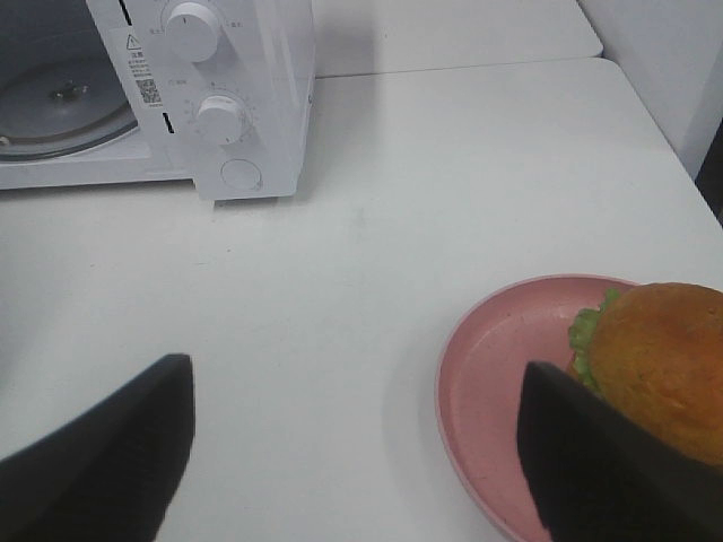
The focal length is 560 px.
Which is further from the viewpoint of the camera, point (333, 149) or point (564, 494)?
point (333, 149)

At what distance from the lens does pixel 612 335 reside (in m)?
0.32

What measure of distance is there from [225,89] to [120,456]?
396 millimetres

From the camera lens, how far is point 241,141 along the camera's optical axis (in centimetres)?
47.4

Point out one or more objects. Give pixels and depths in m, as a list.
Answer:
- pink plate (497, 395): 0.378 m
- burger (661, 367): 0.286 m

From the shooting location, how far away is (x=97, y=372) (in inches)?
16.73

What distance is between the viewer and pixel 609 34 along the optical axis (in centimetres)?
67.8

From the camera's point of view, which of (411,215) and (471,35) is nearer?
(411,215)

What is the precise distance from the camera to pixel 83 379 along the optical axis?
0.42 m

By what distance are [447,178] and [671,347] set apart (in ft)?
0.95

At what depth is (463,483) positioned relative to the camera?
326 millimetres

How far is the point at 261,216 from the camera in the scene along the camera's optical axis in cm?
52.9

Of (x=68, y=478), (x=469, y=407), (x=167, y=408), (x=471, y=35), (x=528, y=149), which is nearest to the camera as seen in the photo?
(x=68, y=478)

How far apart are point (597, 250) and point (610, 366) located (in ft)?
0.58

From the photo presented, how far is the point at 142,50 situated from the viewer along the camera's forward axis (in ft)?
1.36

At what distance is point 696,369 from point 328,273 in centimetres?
27.7

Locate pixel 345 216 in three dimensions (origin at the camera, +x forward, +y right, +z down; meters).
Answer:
(0.518, -0.016, -0.032)

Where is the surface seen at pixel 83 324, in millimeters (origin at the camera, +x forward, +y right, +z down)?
(456, -224, 59)
